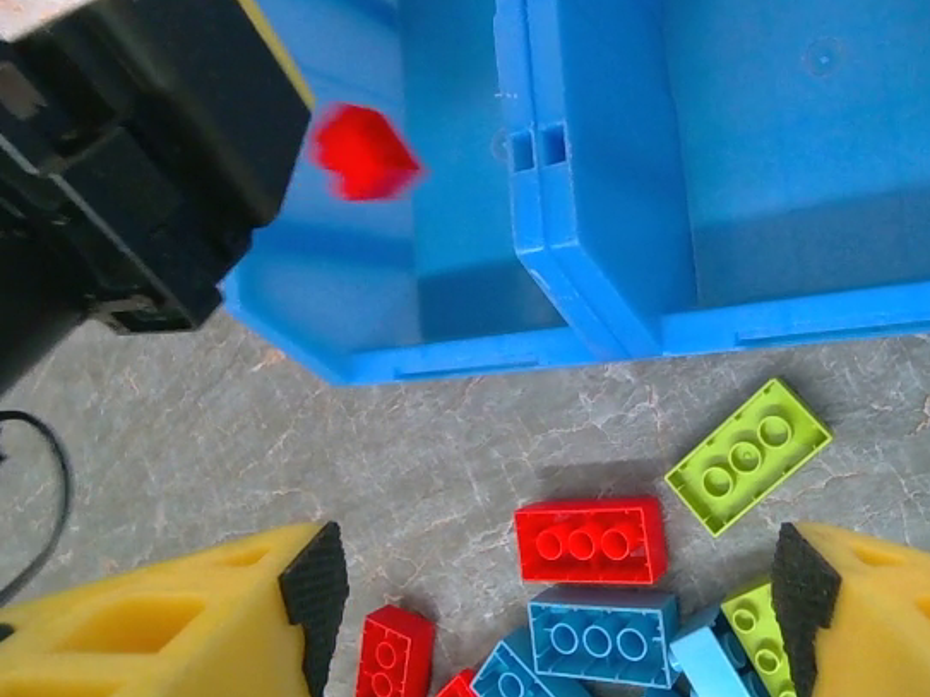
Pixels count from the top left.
### Check whether the lime green brick near [749, 454] lies right of the TCP. Yes or no?
Yes

### What is the depth gap between the gripper fingertips and the lime green brick near [749, 454], along the approach direction only?
15.0 centimeters

